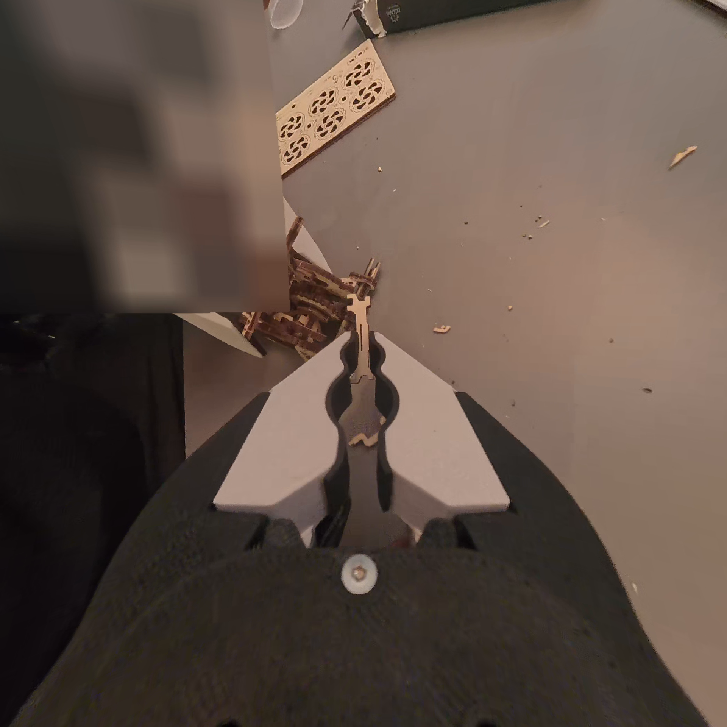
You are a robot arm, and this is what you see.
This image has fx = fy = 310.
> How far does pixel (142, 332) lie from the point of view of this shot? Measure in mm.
309
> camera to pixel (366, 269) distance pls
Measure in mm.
201
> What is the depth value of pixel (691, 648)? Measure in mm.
99
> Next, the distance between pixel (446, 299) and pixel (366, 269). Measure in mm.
59
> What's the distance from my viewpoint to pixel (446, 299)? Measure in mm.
172
